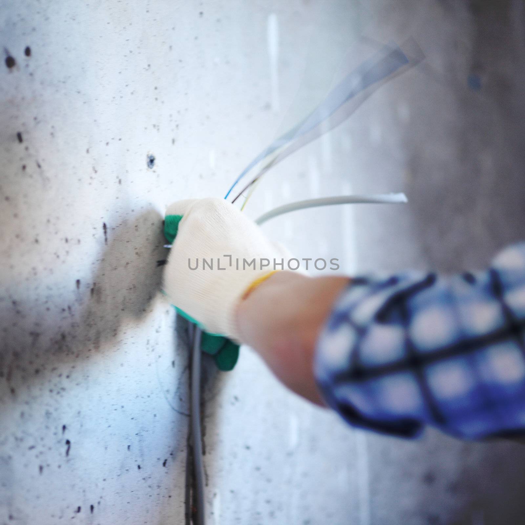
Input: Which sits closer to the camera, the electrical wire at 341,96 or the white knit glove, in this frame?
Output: white knit glove
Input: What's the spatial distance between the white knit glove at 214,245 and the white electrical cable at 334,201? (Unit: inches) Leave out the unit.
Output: 5.1
